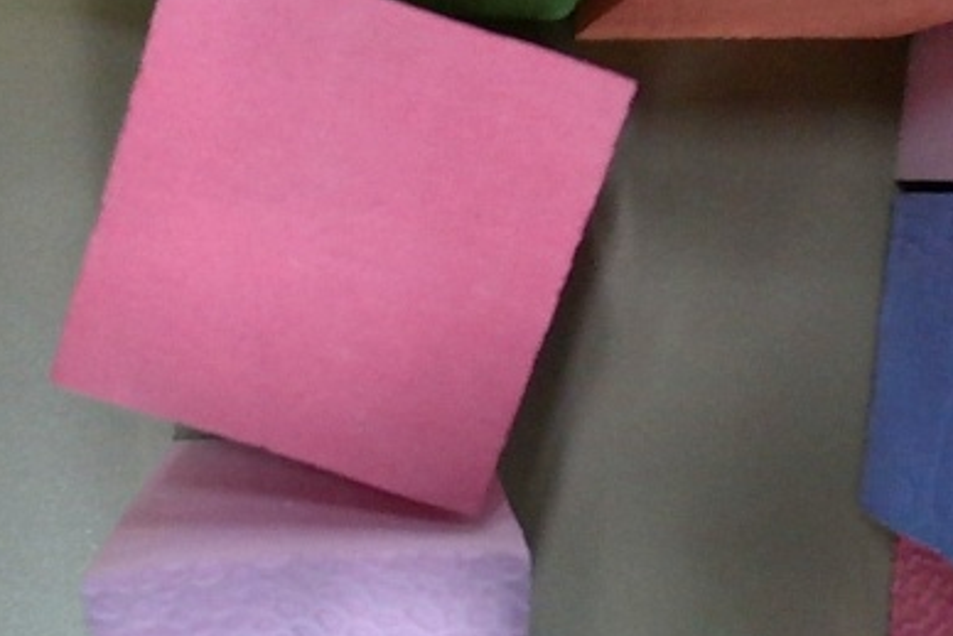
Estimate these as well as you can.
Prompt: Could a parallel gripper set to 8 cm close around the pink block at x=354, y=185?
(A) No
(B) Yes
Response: B

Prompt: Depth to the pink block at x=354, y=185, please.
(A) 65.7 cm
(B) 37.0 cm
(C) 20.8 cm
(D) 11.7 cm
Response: D

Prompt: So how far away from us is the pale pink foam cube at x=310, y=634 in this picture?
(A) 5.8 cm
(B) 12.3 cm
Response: B

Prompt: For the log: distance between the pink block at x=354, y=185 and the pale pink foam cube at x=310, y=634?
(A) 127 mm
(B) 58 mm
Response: B

